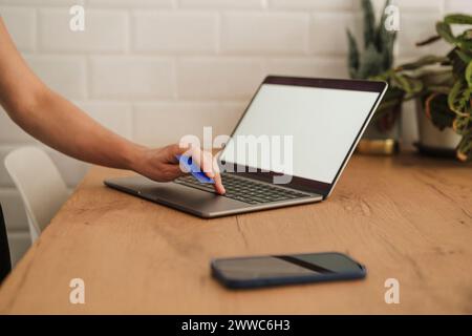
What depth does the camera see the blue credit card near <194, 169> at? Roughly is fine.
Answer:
1.4 m
